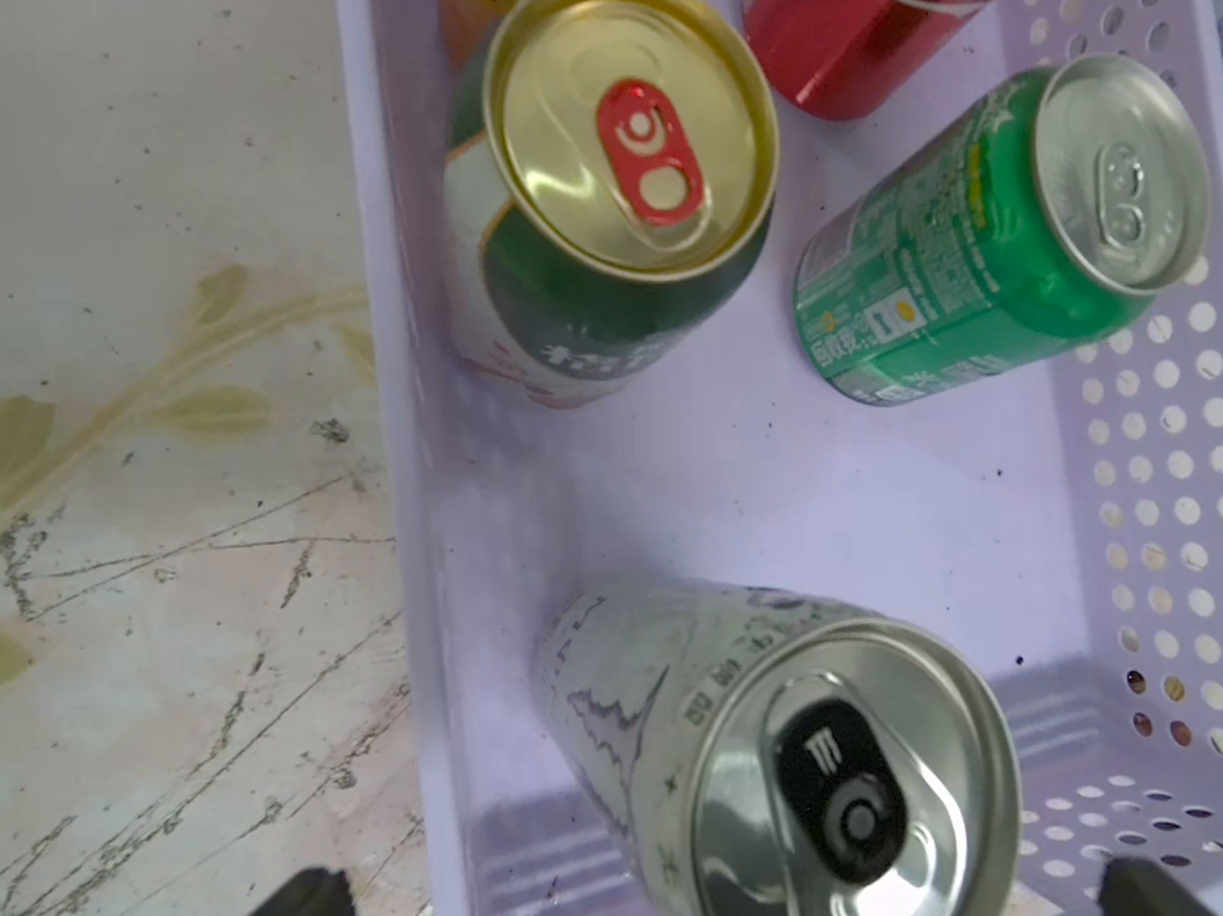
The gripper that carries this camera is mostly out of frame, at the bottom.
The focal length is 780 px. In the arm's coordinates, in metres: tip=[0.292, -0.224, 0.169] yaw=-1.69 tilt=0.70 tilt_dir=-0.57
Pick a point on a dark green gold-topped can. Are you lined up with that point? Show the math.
Dark green gold-topped can: at (632, 119)
Where the gripper would land if lowered straight down: (705, 887)
Error right in the image ≈ -0.006 m
Error up in the image ≈ 0.114 m
Image right, in the arm's axes = (cos(yaw), sin(yaw)) = (cos(-1.69), sin(-1.69)) = (-0.119, -0.993)
Image up, in the arm's axes = (-sin(yaw), cos(yaw)) = (0.993, -0.119)
Move = error right * image right + error up * image up = -0.006 * (-0.119, -0.993) + 0.114 * (0.993, -0.119) = (0.114, -0.008) m
Goal = tip + move = (0.292, -0.224) + (0.114, -0.008) = (0.406, -0.232) m
Distance to move = sqrt(0.114^2 + (-0.008)^2) = 0.114 m
Lined up (within 0.02 m)? 0.114 >= 0.02, so no
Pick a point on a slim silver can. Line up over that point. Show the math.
Slim silver can: at (829, 813)
Where the gripper would land if lowered straight down: (705, 887)
Error right in the image ≈ 0.018 m
Error up in the image ≈ 0.007 m
Image right, in the arm's axes = (cos(yaw), sin(yaw)) = (cos(-1.69), sin(-1.69)) = (-0.119, -0.993)
Image up, in the arm's axes = (-sin(yaw), cos(yaw)) = (0.993, -0.119)
Move = error right * image right + error up * image up = 0.018 * (-0.119, -0.993) + 0.007 * (0.993, -0.119) = (0.005, -0.019) m
Goal = tip + move = (0.292, -0.224) + (0.005, -0.019) = (0.297, -0.243) m
Distance to move = sqrt(0.005^2 + (-0.019)^2) = 0.01965 m
Lined up before the move (within 0.02 m)? 0.01965 < 0.02, so yes
